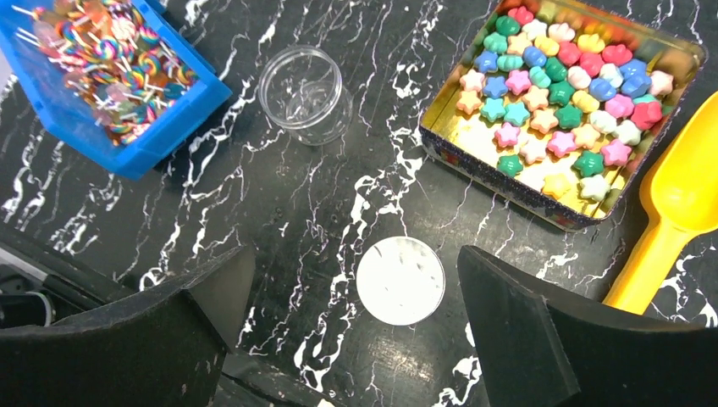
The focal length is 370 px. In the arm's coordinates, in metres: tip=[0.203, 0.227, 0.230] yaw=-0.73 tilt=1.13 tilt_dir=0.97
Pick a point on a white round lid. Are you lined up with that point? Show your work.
White round lid: at (400, 280)
Going straight down, the gripper lands at: (409, 278)
Offset right in the picture ≈ -0.008 m
Offset up in the picture ≈ 0.000 m
Picture right, in the arm's axes = (cos(yaw), sin(yaw)) = (cos(-0.73), sin(-0.73)) = (0.745, -0.667)
Picture up, in the arm's axes = (-sin(yaw), cos(yaw)) = (0.667, 0.745)
Move = offset right × picture right + offset up × picture up = -0.008 × (0.745, -0.667) + 0.000 × (0.667, 0.745) = (-0.006, 0.005) m
Target = tip + move = (0.203, 0.227) + (-0.006, 0.005) = (0.197, 0.232) m
Distance to move = √((-0.006)² + 0.005²) = 0.008 m
Lined up (within 0.02 m)? 0.008 < 0.02, so yes
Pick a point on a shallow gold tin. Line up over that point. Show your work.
Shallow gold tin: at (516, 188)
Going straight down, the gripper lands at: (409, 278)
Offset right in the picture ≈ 0.097 m
Offset up in the picture ≈ 0.072 m
Picture right, in the arm's axes = (cos(yaw), sin(yaw)) = (cos(-0.73), sin(-0.73)) = (0.745, -0.667)
Picture up, in the arm's axes = (-sin(yaw), cos(yaw)) = (0.667, 0.745)
Move = offset right × picture right + offset up × picture up = 0.097 × (0.745, -0.667) + 0.072 × (0.667, 0.745) = (0.120, -0.011) m
Target = tip + move = (0.203, 0.227) + (0.120, -0.011) = (0.323, 0.216) m
Distance to move = √(0.120² + (-0.011)²) = 0.121 m
Already lined up (within 0.02 m)? 0.121 ≥ 0.02, so no
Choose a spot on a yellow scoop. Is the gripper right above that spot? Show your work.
Yellow scoop: at (677, 203)
Going straight down, the gripper lands at: (409, 278)
Offset right in the picture ≈ 0.223 m
Offset up in the picture ≈ 0.056 m
Picture right, in the arm's axes = (cos(yaw), sin(yaw)) = (cos(-0.73), sin(-0.73)) = (0.745, -0.667)
Picture up, in the arm's axes = (-sin(yaw), cos(yaw)) = (0.667, 0.745)
Move = offset right × picture right + offset up × picture up = 0.223 × (0.745, -0.667) + 0.056 × (0.667, 0.745) = (0.203, -0.107) m
Target = tip + move = (0.203, 0.227) + (0.203, -0.107) = (0.406, 0.120) m
Distance to move = √(0.203² + (-0.107)²) = 0.229 m
Lined up (within 0.02 m)? 0.229 ≥ 0.02, so no
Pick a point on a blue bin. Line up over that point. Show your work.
Blue bin: at (170, 127)
Going straight down, the gripper lands at: (409, 278)
Offset right in the picture ≈ -0.248 m
Offset up in the picture ≈ 0.163 m
Picture right, in the arm's axes = (cos(yaw), sin(yaw)) = (cos(-0.73), sin(-0.73)) = (0.745, -0.667)
Picture up, in the arm's axes = (-sin(yaw), cos(yaw)) = (0.667, 0.745)
Move = offset right × picture right + offset up × picture up = -0.248 × (0.745, -0.667) + 0.163 × (0.667, 0.745) = (-0.076, 0.287) m
Target = tip + move = (0.203, 0.227) + (-0.076, 0.287) = (0.127, 0.514) m
Distance to move = √((-0.076)² + 0.287²) = 0.297 m
Already lined up (within 0.02 m)? 0.297 ≥ 0.02, so no
